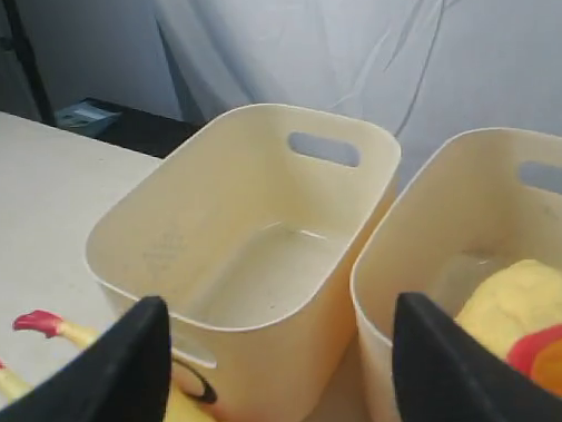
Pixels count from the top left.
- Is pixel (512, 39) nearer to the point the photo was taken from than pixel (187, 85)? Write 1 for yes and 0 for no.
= 1
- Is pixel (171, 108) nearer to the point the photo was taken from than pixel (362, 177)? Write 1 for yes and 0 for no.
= 0
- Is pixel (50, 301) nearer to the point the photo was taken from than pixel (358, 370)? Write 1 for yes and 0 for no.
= 0
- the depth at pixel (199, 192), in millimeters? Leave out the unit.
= 500
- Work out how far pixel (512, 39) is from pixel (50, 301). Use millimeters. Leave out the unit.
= 516
